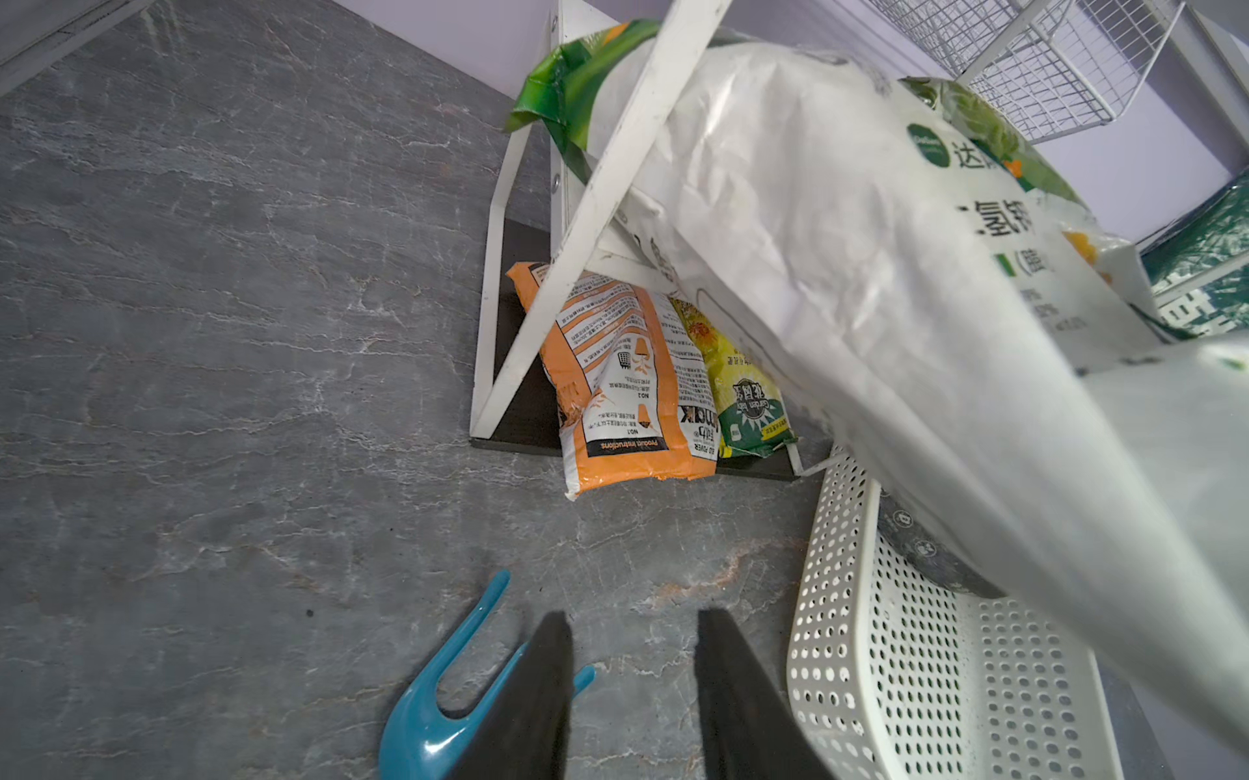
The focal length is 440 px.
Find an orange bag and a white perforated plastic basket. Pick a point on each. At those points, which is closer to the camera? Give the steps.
Orange bag: at (622, 361), depth ≈ 27.2 cm
White perforated plastic basket: at (939, 684), depth ≈ 37.8 cm
Depths: 27.2 < 37.8
Closer: orange bag
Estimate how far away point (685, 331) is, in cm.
32.9
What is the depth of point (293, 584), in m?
0.212
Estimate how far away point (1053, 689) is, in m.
0.353
